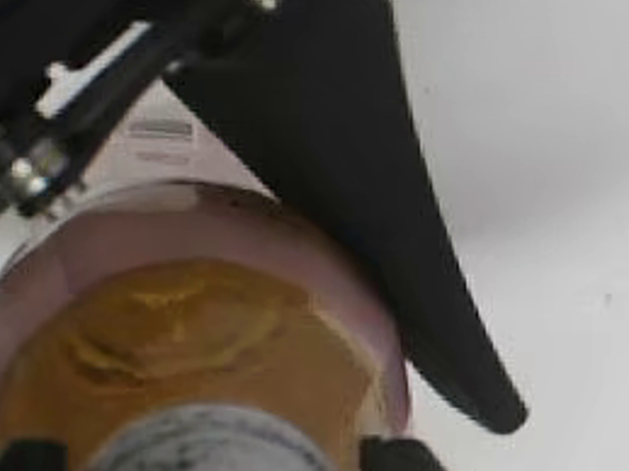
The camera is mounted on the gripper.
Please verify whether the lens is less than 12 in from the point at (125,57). Yes
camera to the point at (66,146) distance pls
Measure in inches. 4.8
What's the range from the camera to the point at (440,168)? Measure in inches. 12.9
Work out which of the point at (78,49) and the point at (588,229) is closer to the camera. point at (78,49)
